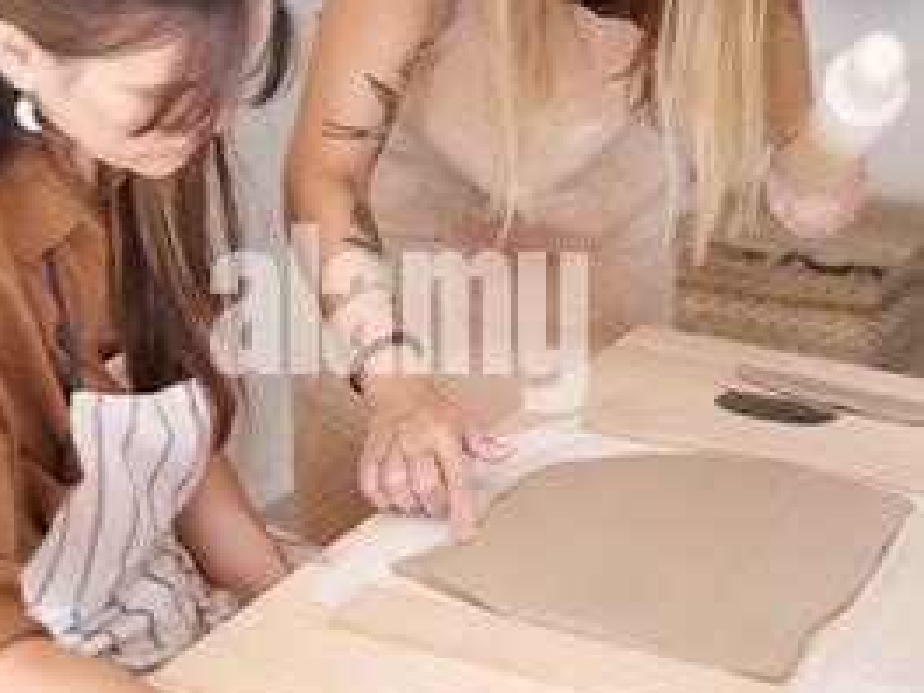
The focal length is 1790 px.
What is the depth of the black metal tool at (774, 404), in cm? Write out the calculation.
Edge pixels: (716, 397), (833, 420)
Actual span across the line of sight ≈ 9.4 cm
Apparent span = sqrt((833 - 716)^2 + (420 - 397)^2) = 119 px
Distance from the camera = focal length * actual span / apparent span = 1790 * 9.4 / 119 = 141.4 cm
